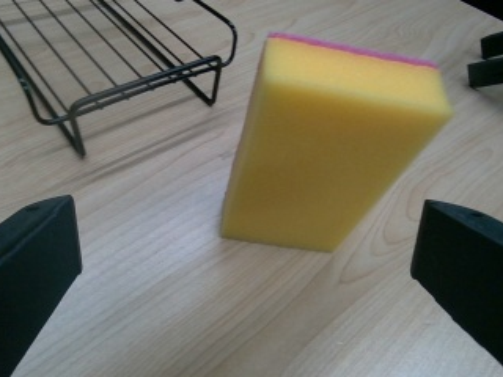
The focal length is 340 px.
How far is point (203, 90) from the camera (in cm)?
27.8
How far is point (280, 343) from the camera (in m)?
0.171
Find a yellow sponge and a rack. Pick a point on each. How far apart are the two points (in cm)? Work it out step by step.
Yellow sponge: pixel (351, 110), depth ≈ 12.2 cm
Rack: pixel (93, 51), depth ≈ 29.1 cm
Gap across the image ≈ 17.6 cm
Depth gap = 29.1 − 12.2 = 16.9 cm
Total distance = √(gap across the image² + depth gap²) = √(17.6² + 16.9²) = 24.4 cm
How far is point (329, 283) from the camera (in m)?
0.193
